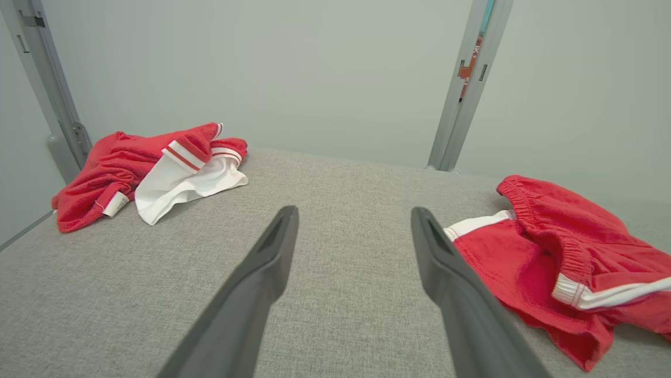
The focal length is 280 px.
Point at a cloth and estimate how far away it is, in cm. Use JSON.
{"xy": [176, 184], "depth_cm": 29.8}
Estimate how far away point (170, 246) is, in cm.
25.1
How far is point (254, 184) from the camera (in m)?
0.34
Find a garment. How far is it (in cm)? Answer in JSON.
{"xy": [580, 277], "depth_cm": 20.4}
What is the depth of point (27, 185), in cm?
60.4
